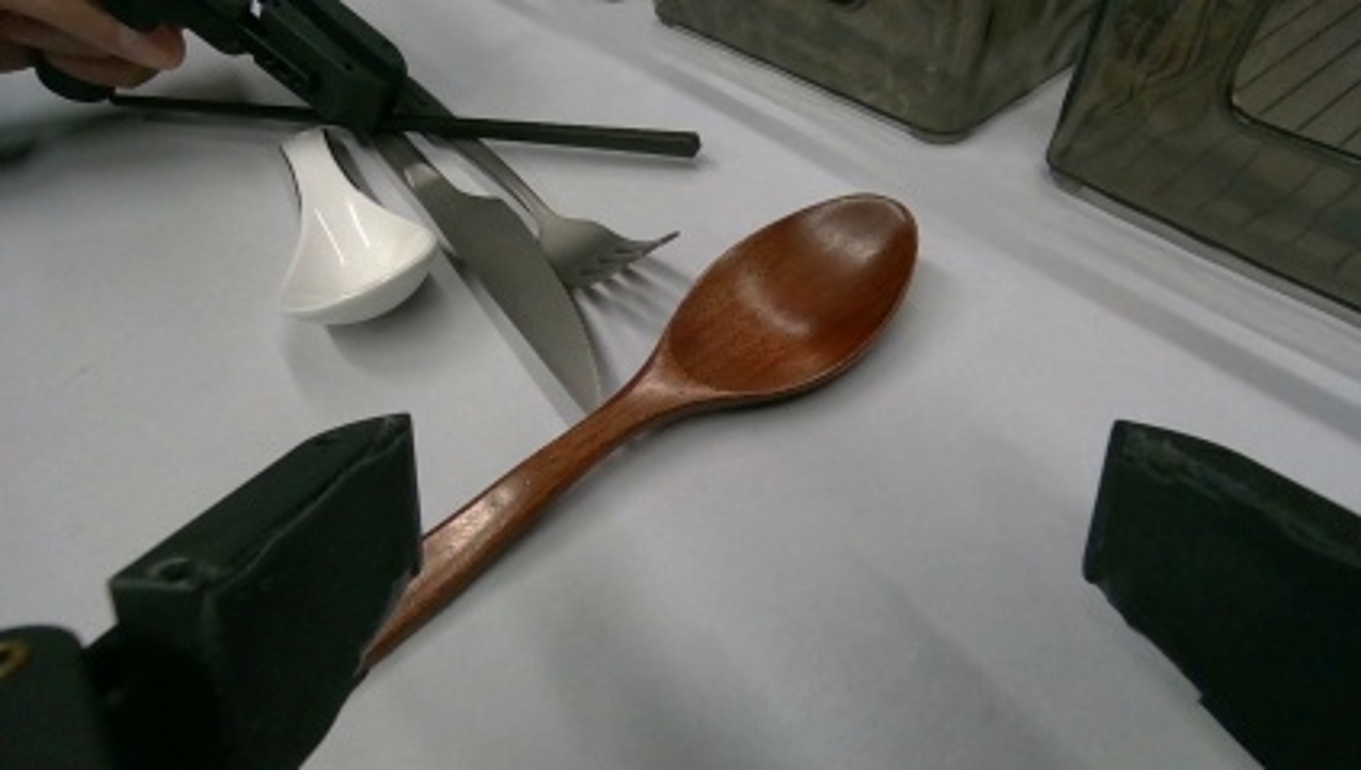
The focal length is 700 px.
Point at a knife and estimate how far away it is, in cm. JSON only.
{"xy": [489, 235], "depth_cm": 19.9}
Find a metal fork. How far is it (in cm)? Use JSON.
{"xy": [589, 248], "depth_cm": 19.3}
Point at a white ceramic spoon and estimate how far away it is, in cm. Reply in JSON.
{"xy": [367, 251], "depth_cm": 18.7}
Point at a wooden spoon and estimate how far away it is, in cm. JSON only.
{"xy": [781, 316], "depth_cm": 15.6}
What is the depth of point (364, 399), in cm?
17.1
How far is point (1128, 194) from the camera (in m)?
0.17
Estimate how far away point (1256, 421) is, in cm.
13.8
